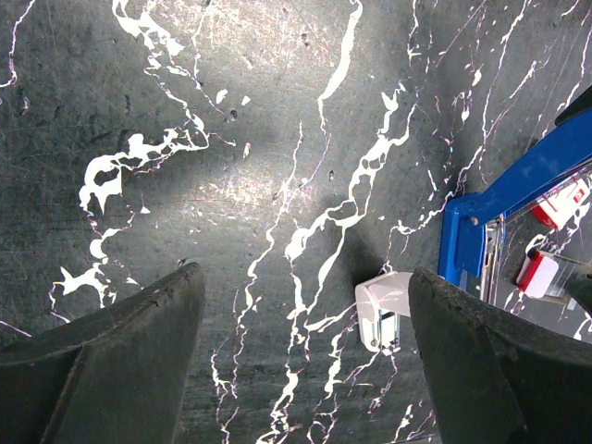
the spot at pixel (311, 55) depth value: 0.194 m
the spot at pixel (0, 360) depth estimate: 0.062 m
est. distance the spot at pixel (1, 55) to the spot at pixel (0, 360): 0.137 m
farther from camera (the spot at pixel (1, 55) vs the spot at pixel (100, 280)): the spot at pixel (100, 280)
camera-to-spot at pixel (202, 105) distance: 0.184 m
